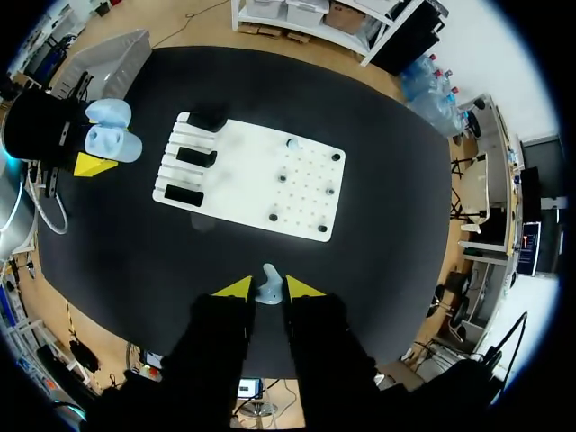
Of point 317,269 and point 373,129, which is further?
point 373,129

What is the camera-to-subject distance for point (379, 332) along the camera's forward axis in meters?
0.324

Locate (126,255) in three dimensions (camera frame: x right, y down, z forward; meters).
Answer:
(-0.266, 0.080, 0.254)

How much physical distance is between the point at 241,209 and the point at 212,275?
4.61 inches

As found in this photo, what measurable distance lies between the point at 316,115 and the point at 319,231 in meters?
0.205

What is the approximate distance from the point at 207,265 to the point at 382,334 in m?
0.414

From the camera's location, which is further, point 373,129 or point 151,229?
point 373,129

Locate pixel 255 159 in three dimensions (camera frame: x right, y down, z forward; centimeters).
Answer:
(-3.3, -7.7, 28.5)

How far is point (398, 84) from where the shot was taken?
1.193 meters

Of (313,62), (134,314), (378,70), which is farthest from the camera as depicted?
(378,70)

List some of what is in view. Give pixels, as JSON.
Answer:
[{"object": "small light blue earbud", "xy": [268, 286]}, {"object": "grey box", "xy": [112, 56]}]

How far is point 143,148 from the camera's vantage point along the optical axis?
26.3 cm

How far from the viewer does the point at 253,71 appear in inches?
11.58

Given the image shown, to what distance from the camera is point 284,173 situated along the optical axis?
29.1 cm

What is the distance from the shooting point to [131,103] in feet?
0.843

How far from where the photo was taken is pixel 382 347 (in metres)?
0.328

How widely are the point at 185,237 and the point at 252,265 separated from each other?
0.375 feet

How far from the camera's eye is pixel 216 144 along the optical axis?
27.6 cm
